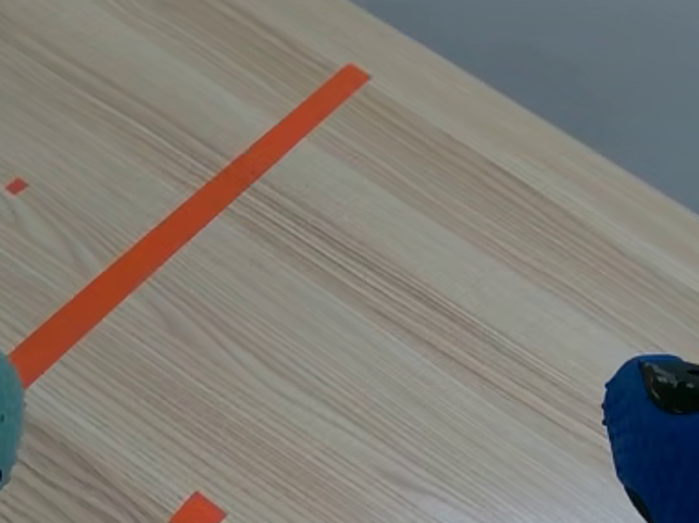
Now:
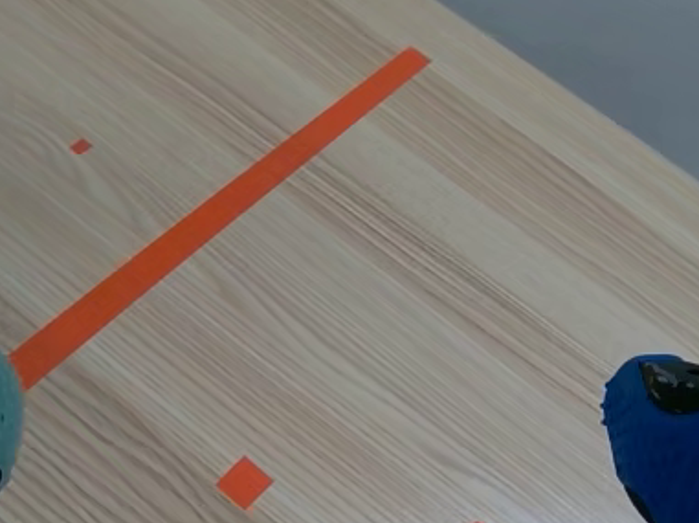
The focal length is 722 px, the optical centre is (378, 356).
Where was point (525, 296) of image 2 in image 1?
[474, 309]
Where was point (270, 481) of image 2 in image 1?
[223, 515]
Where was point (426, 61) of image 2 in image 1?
[366, 77]
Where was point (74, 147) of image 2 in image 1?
[9, 187]
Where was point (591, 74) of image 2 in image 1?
[542, 73]
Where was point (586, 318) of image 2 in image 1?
[535, 327]
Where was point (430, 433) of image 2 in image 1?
[383, 455]
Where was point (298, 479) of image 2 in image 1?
[251, 511]
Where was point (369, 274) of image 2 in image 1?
[316, 297]
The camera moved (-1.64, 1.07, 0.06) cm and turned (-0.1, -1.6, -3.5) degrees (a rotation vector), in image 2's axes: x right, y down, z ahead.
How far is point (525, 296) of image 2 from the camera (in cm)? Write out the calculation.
In image 1: (474, 309)
Lens distortion: small
With the camera's turn undone = (474, 309) rotated by (0.1, 1.6, 3.5) degrees = (497, 314)
Shift in x = 497 − 525 = -28 px
Pixels from centre = 497 − 378 = 119 px
Depth = (focal length × move right − pixels from centre × move ahead) / shift = (722 × (-1.64) − 119 × 0.06) / (-28) = (-1184.08 − 7.14) / (-28) = -1191.22 / (-28) = 42.5 cm
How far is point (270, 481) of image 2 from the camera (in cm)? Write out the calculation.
In image 1: (223, 515)
Lens distortion: small
With the camera's turn undone = (223, 515) rotated by (0.1, 1.6, 3.5) degrees = (235, 504)
Shift in x = 235 − 270 = -35 px
Pixels from centre = 235 − 378 = -143 px
Depth = (focal length × move right − pixels from centre × move ahead) / shift = (722 × (-1.64) − (-143) × 0.06) / (-35) = (-1184.08 − (-8.58)) / (-35) = -1175.5 / (-35) = 33.6 cm
